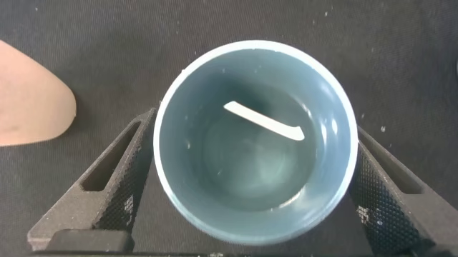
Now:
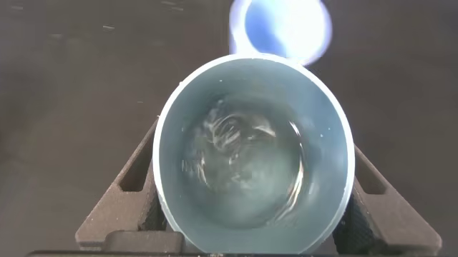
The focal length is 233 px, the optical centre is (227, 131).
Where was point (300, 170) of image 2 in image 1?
moved
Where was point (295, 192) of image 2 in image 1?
moved
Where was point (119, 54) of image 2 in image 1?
[270, 26]
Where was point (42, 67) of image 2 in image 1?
[163, 33]
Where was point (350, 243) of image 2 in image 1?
on the gripper
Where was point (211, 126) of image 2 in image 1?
moved
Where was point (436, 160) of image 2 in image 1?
out of view
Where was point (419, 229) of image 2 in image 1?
on the gripper
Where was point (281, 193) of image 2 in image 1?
moved
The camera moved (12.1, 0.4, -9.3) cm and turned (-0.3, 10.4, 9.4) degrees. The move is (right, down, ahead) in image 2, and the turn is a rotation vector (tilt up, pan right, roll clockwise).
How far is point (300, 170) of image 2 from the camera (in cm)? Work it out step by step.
Same point in image 1: it moved, so can't triangulate
Depth ≈ 11.7 cm
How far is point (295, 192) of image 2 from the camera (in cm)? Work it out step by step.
Same point in image 1: it moved, so can't triangulate
Depth ≈ 11.5 cm
